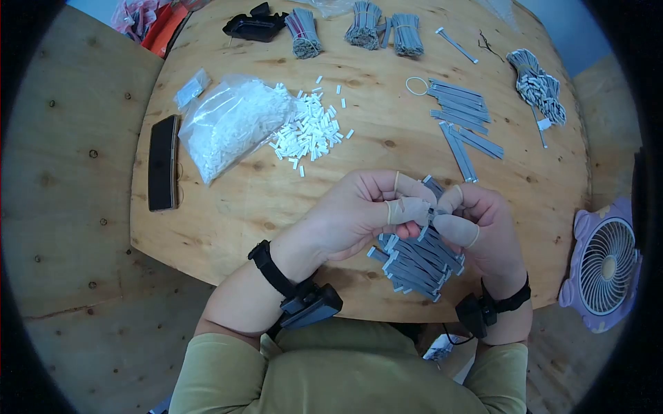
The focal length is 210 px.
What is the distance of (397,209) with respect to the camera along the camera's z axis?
0.167 metres

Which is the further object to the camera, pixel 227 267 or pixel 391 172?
pixel 227 267

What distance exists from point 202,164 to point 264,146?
8.9cm

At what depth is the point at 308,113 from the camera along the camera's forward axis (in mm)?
252

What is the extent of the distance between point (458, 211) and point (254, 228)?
0.806 ft

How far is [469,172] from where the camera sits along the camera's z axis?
0.234 meters

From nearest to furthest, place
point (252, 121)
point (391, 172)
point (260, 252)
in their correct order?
point (391, 172)
point (260, 252)
point (252, 121)

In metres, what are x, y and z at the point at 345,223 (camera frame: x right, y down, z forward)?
(0.018, 0.018, 0.172)

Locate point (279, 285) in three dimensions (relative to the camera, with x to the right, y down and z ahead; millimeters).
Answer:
(-46, 86, 203)

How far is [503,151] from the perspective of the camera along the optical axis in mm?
226

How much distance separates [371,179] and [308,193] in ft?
0.326

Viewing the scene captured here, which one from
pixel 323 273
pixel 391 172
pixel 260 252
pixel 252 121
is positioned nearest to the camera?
pixel 391 172

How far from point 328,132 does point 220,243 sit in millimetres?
217

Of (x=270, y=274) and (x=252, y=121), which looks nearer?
(x=270, y=274)

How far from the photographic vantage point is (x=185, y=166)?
286mm

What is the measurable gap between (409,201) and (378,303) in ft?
0.521

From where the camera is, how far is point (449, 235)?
149mm

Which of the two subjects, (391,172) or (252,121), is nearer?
(391,172)

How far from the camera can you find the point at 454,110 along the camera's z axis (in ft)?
0.770

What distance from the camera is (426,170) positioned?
0.800ft

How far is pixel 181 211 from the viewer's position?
288 mm

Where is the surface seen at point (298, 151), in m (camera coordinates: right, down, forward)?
(-0.032, -0.062, 0.258)

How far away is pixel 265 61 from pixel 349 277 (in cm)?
34.0
